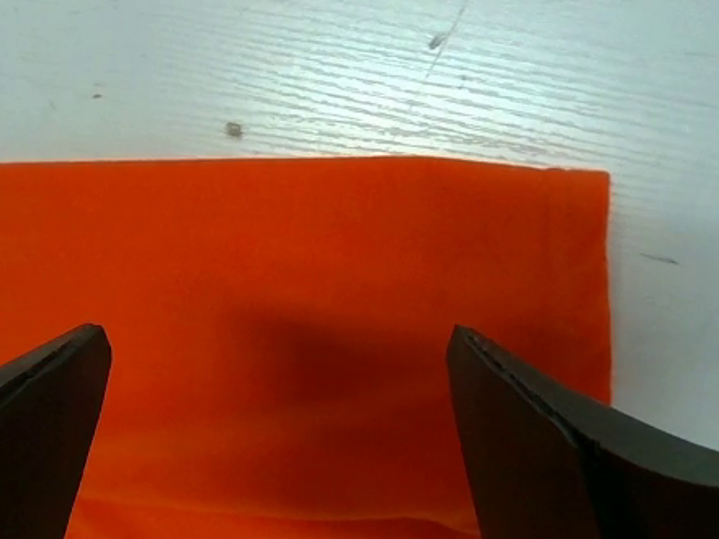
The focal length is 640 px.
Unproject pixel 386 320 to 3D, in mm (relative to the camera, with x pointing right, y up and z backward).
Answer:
(9, -17, -217)

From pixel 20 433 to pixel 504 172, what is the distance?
0.157 meters

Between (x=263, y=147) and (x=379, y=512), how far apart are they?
0.439 feet

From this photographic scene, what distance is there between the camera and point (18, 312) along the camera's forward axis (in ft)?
0.792

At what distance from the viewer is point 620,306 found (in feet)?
0.675

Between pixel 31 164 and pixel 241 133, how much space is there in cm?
8.5

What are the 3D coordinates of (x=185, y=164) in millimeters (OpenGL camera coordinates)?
(-62, 37, -223)

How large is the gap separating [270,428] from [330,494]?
3.2cm

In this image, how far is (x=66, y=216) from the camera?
0.763 feet

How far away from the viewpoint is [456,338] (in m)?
0.150

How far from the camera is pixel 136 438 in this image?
0.788 ft

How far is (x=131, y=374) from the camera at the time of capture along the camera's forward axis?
23.6 centimetres

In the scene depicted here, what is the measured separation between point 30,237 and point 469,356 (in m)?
0.183

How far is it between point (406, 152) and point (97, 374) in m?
0.121

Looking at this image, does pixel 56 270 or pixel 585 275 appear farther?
pixel 56 270

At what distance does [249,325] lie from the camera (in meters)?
0.226

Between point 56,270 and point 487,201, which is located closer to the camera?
point 487,201

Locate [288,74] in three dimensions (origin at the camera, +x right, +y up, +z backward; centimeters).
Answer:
(-2.4, 6.6, -21.4)

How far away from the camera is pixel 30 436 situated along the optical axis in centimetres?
10.2

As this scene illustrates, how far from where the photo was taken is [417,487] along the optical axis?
22.3 centimetres

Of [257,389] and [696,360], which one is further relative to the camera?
[257,389]
